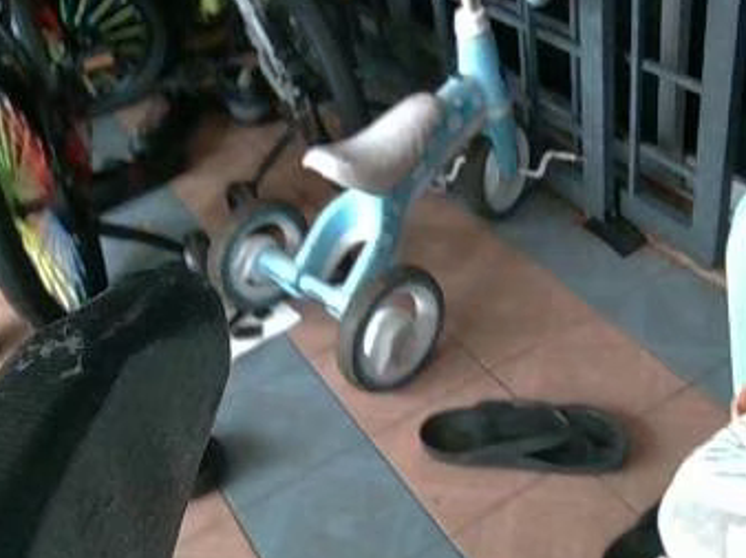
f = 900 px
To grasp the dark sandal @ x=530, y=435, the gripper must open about 8.0 cm.
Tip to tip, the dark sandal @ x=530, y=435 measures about 25.2 cm.
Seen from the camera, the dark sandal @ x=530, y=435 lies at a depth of 107.3 cm.
